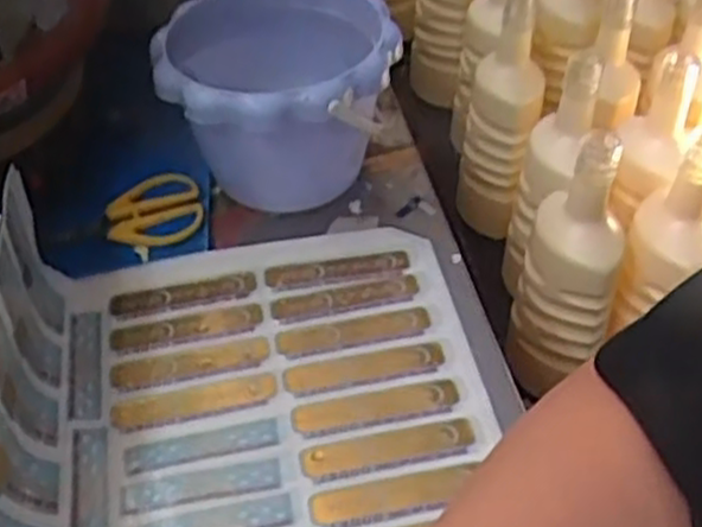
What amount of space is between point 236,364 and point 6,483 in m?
0.145

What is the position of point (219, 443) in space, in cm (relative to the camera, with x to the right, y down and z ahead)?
(-7.2, 9.9, 48.8)

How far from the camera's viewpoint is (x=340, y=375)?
0.517m

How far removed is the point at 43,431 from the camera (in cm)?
48.7

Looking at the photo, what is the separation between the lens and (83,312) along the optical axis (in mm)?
560

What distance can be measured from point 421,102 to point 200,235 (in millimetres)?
664

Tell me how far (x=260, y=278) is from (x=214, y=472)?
0.484ft

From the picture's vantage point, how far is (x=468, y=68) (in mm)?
1023

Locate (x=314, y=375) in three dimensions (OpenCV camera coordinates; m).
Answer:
(-0.021, 0.065, 0.517)

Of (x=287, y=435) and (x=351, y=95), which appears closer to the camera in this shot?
(x=287, y=435)

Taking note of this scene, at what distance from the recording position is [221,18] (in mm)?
634

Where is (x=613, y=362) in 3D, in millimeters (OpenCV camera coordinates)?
(109, 41, 369)

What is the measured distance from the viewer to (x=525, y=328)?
77.0cm

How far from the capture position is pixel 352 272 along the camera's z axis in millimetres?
579

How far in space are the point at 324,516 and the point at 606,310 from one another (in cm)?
35.8

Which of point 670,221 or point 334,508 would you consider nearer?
point 334,508

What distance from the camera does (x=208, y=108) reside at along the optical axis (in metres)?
0.532

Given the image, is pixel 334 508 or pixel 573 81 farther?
pixel 573 81

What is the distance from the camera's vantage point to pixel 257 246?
589 millimetres

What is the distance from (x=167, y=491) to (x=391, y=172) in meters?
0.297

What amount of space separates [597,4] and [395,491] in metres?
0.832

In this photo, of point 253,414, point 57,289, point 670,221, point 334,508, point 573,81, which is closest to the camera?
point 334,508

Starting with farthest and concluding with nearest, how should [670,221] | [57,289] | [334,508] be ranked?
[670,221] → [57,289] → [334,508]
